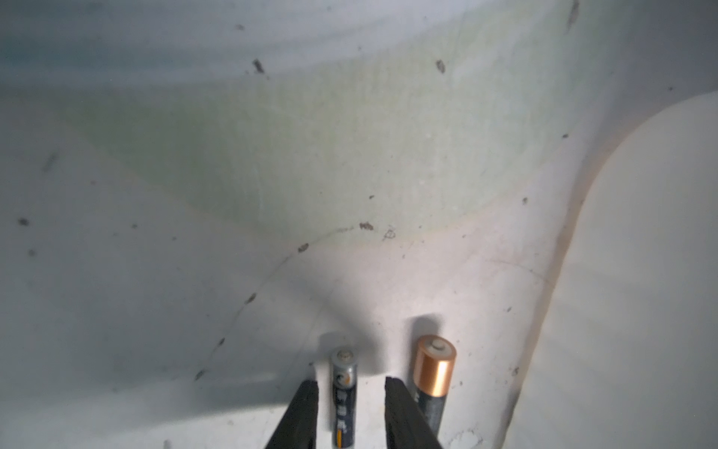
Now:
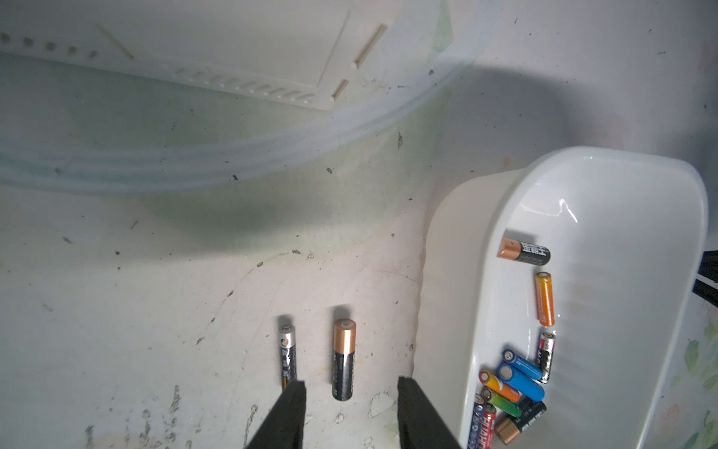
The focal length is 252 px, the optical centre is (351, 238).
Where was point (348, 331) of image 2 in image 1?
[444, 363]
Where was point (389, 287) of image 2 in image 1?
[503, 287]
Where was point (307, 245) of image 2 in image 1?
[385, 215]
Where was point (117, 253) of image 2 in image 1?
[23, 222]
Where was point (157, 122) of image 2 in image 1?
out of view
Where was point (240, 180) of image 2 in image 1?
[268, 74]
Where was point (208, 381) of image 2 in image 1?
[217, 432]
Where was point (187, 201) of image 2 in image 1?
[159, 114]
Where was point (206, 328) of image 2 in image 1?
[211, 355]
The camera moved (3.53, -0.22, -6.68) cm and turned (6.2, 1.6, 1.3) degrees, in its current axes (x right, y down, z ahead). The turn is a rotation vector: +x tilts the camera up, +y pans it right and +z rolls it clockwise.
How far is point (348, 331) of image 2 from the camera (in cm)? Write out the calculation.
Same point in image 1: (444, 363)
Lens distortion: small, but non-square pixels can throw off triangulation
Depth by eye ≈ 15.6 cm
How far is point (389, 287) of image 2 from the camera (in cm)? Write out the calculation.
Same point in image 1: (503, 287)
Lens distortion: small
Without the rotation = (503, 287) rotated by (-6.2, -1.6, -1.3) degrees = (499, 311)
Disparity in x = 499 - 389 = 110 px
Pixels from centre = 499 - 351 = 148 px
Depth = (focal length × move right - pixels from centre × move ahead) / disparity = (252 × 3.53 - 148 × (-6.68)) / 110 = (889.56 - (-988.64)) / 110 = 1878.2 / 110 = 17.1 cm
